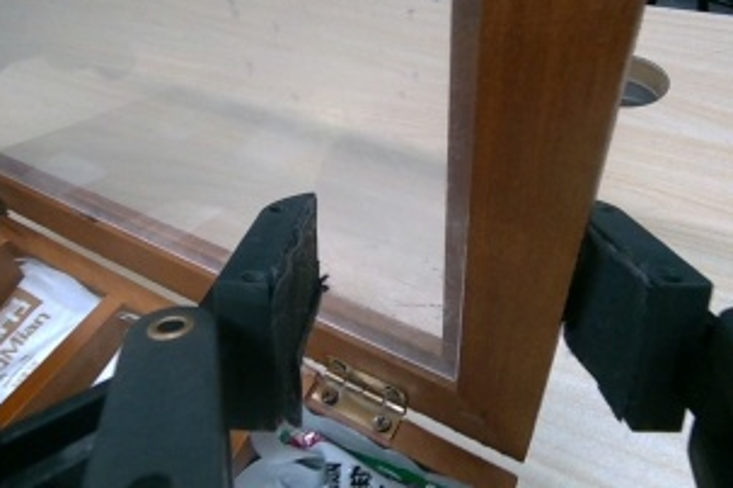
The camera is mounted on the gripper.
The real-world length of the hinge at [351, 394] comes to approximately 2.3 centimeters.
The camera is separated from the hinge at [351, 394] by 13.3 centimeters.
